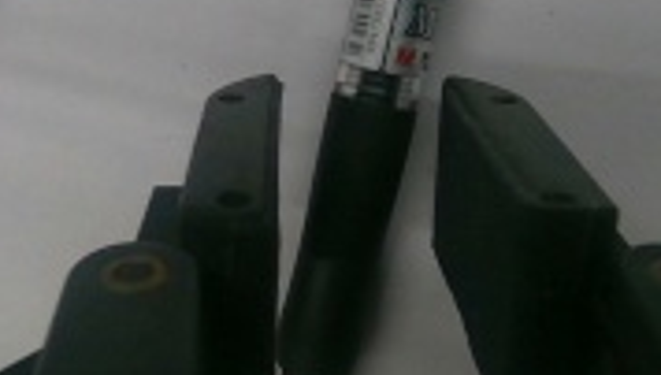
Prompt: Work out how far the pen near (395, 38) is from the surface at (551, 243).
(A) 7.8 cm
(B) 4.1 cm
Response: B

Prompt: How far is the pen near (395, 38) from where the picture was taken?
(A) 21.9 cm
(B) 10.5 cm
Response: B

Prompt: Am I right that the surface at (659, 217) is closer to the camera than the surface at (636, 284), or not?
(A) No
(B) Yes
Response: A

